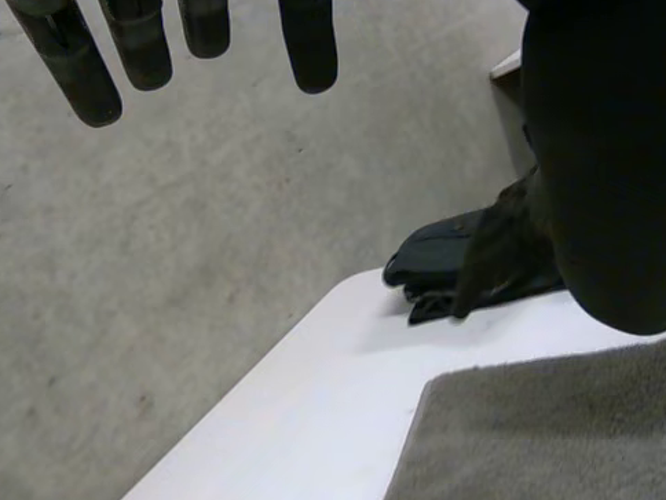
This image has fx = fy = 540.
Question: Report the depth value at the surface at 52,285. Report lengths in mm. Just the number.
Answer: 614

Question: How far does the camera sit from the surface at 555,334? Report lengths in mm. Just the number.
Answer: 525

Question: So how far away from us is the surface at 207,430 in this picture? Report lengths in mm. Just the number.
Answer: 688

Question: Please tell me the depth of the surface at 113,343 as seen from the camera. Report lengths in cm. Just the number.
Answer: 65.9

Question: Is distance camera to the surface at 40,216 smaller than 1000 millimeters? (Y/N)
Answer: Y.

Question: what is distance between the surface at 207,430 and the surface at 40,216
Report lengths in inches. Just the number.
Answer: 13.1

